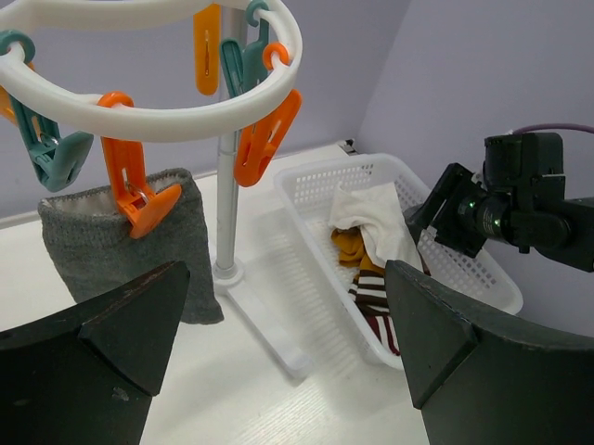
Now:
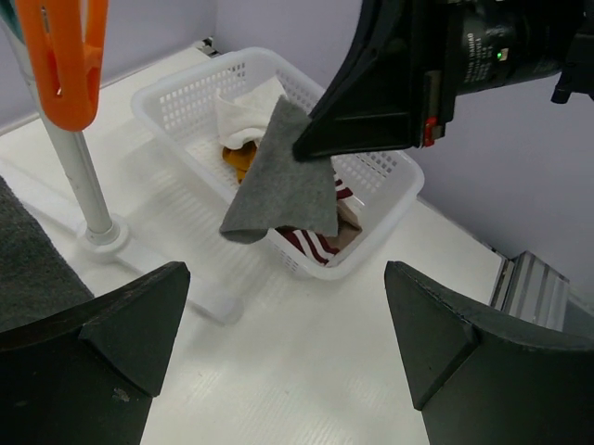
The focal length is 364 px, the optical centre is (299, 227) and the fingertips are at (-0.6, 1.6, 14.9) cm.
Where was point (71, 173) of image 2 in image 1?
[221, 217]
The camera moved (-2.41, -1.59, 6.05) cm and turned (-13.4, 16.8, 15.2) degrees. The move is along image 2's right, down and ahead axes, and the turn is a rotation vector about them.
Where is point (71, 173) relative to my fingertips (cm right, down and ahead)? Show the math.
Match in image 1: (221, 217)
Lens distortion: small, but the point shifts too little to triangulate reliably
Estimated depth ≈ 31.0 cm
Right of the camera ≈ -19.6 cm
Down from the camera ≈ -4.6 cm
From the fingertips = (right, down, depth) - fingertips = (-19.6, -4.6, 31.0) - (-0.6, 1.6, 14.9) = (-19.0, -6.2, 16.1) cm
Between the fingers? no
